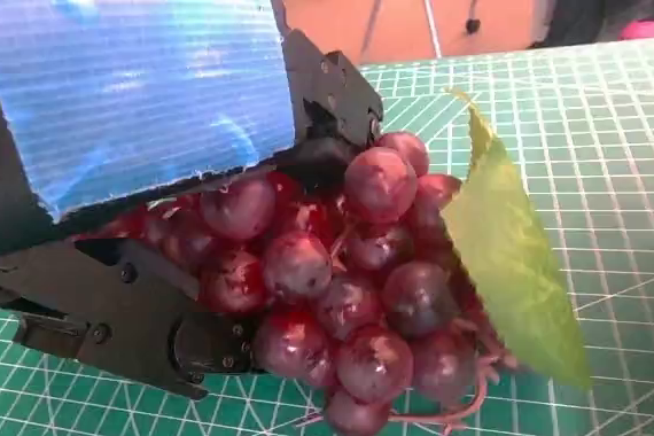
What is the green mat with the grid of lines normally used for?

It is normally used to protect a table while cutting things on it.

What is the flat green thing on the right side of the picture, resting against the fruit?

A green leaf

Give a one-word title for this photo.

Grapes

